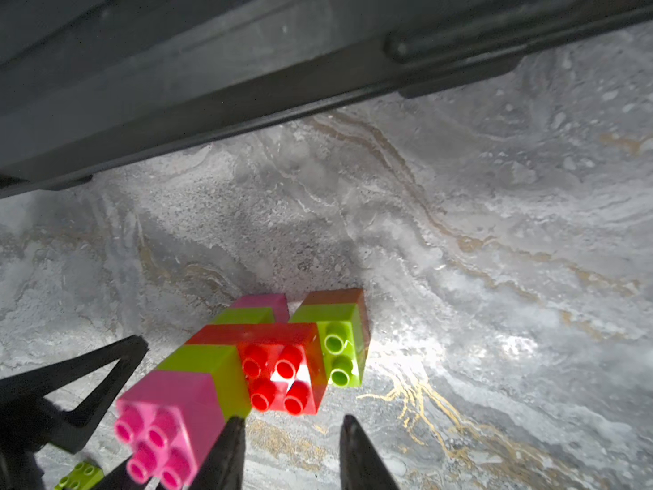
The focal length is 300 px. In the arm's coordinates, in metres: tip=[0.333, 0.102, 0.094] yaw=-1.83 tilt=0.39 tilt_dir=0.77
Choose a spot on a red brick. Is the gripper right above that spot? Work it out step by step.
Red brick: pixel (280, 371)
Going straight down, the gripper lands at: (324, 367)
Error right in the picture: about -0.016 m
Error up in the picture: about 0.001 m
Picture right, in the arm's axes = (cos(yaw), sin(yaw)) = (cos(-1.83), sin(-1.83)) = (-0.256, -0.967)
Picture up, in the arm's axes = (-sin(yaw), cos(yaw)) = (0.967, -0.256)
Move = error right * picture right + error up * picture up = -0.016 * (-0.256, -0.967) + 0.001 * (0.967, -0.256) = (0.005, 0.015) m
Target = tip + move = (0.333, 0.102) + (0.005, 0.015) = (0.338, 0.117) m
Length of the move = sqrt(0.005^2 + 0.015^2) = 0.016 m
Lined up (within 0.02 m)? 0.016 < 0.02, so yes
